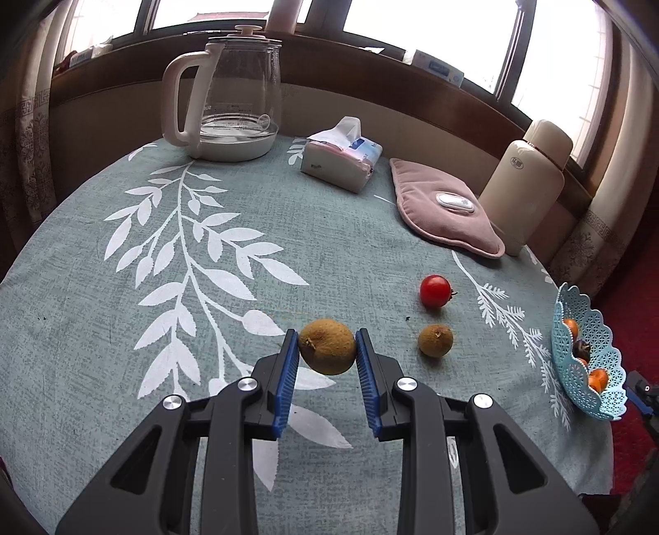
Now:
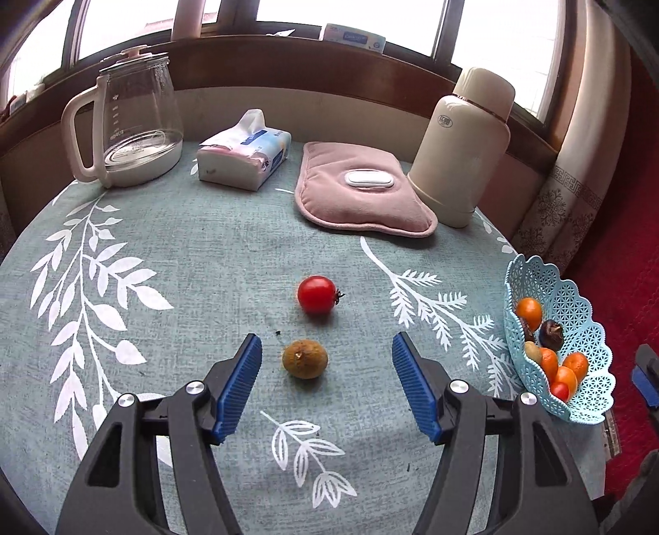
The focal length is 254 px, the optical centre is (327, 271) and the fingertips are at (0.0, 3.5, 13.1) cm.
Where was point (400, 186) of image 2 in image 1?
[479, 213]
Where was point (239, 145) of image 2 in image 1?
[348, 148]
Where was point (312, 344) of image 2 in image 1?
[446, 327]
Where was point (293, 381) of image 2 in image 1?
[423, 359]
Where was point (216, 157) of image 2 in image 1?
[326, 154]
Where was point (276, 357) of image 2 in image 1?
[408, 338]
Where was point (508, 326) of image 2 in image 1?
[555, 339]
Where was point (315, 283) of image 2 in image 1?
[436, 281]
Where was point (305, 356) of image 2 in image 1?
[443, 336]
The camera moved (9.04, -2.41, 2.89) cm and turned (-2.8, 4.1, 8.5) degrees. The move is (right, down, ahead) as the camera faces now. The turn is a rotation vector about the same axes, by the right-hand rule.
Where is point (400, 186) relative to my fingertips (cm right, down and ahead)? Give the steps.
Match in image 1: (479, 213)
Lens distortion: too large to triangulate
Depth by eye ≈ 29.2 cm
Right of the camera ≈ 9.1 cm
Down from the camera ≈ -10.5 cm
From the fingertips = (right, down, depth) - fingertips = (9.1, -10.5, 29.2) - (0.0, 3.5, 13.1) = (9.1, -14.0, 16.1) cm
Between the fingers? no
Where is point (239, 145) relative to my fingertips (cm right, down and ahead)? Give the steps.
Match in image 1: (348, 148)
Lens distortion: too large to triangulate
Depth by eye ≈ 27.6 cm
Right of the camera ≈ -11.0 cm
Down from the camera ≈ -15.8 cm
From the fingertips = (right, down, depth) - fingertips = (-11.0, -15.8, 27.6) - (0.0, 3.5, 13.1) = (-11.0, -19.3, 14.5) cm
Between the fingers? no
